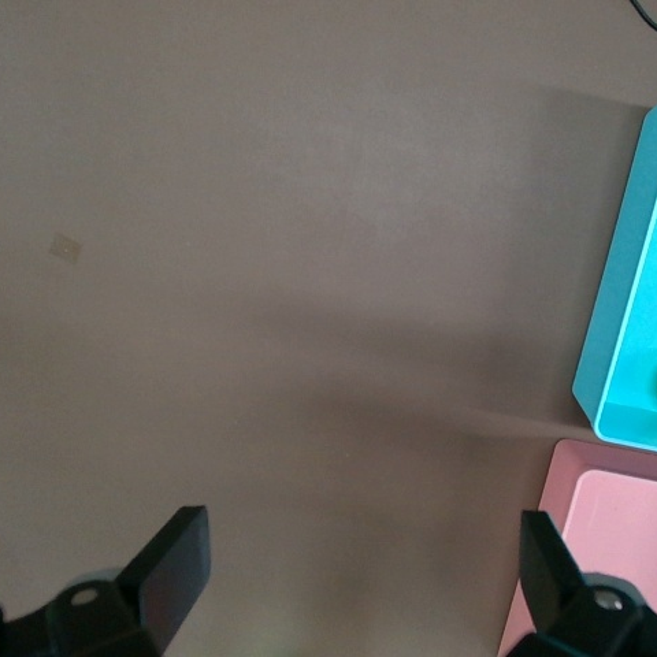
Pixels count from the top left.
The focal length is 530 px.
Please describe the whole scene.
Most of the view is a bare, grey-brown surface with soft shadows and a small faint square mark on the left. On the right, a bright blue container sits above a pink one, both cut off by the edge of the photo. Two black gripper fingers reach in from the bottom, and a bit of dark cable shows in the top right corner.

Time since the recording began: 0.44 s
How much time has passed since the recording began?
0.44 s

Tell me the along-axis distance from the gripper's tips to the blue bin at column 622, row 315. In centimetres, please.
The blue bin at column 622, row 315: 30.1 cm.

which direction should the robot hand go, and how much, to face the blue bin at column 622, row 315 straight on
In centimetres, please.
It needs 20.3 cm to the right and 3.8 cm up.

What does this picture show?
It shows a plain grey-brown surface seen from a gripper's camera, with parts of two coloured containers at the right edge and the dark gripper fingers at the bottom.

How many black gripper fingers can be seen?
Two

